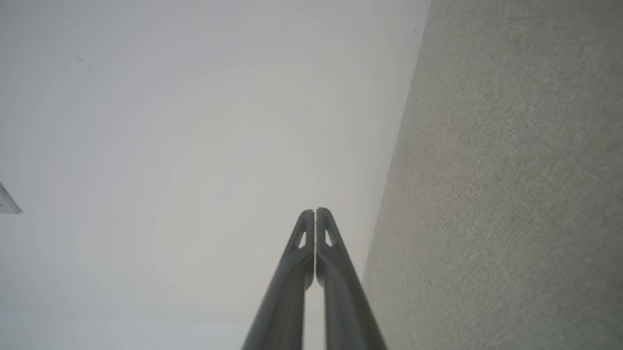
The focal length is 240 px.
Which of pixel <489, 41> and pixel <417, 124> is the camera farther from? Pixel <417, 124> sits farther back.
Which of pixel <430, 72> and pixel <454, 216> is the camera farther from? Pixel <430, 72> sits farther back.
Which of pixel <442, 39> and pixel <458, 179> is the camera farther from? Pixel <442, 39> sits farther back.
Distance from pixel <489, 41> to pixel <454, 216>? They're about 143 mm apart.
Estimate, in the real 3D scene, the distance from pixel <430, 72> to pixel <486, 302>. 238 mm
